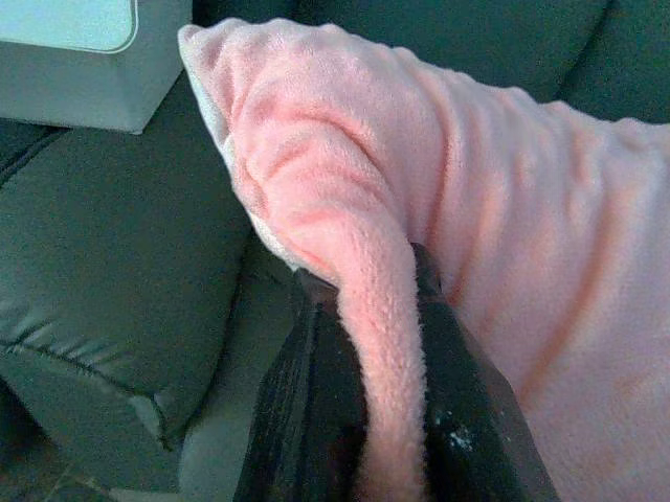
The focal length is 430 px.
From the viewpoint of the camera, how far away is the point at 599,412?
0.298 feet

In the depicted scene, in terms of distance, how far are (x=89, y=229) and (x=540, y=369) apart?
11.73 inches

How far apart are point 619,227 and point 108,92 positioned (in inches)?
14.47

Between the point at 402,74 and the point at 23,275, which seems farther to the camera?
the point at 23,275

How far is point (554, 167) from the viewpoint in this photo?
11.8cm

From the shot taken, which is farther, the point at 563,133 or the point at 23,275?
the point at 23,275

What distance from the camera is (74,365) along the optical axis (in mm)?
255

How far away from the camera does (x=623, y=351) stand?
96 mm

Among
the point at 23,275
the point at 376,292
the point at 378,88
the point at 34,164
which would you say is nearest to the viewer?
the point at 376,292

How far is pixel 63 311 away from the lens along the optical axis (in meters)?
0.26

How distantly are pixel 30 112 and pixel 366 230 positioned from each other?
1.292ft

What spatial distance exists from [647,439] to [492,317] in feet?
0.12

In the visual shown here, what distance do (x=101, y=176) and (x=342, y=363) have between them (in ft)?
1.10

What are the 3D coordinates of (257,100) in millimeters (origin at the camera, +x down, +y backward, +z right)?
(-39, -112, -21)

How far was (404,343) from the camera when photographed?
6.2 cm

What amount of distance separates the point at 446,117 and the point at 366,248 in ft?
0.19

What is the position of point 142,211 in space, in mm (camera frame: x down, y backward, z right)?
(-29, -325, -150)

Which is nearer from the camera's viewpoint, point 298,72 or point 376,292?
point 376,292

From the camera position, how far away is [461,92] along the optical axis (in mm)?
118

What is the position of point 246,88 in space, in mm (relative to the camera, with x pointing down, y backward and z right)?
(-45, -119, -26)

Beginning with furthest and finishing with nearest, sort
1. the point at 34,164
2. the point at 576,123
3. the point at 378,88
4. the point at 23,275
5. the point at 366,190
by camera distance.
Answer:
the point at 34,164 → the point at 23,275 → the point at 576,123 → the point at 378,88 → the point at 366,190

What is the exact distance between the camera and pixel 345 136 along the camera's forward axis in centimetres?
9.9

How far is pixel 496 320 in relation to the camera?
0.10 metres
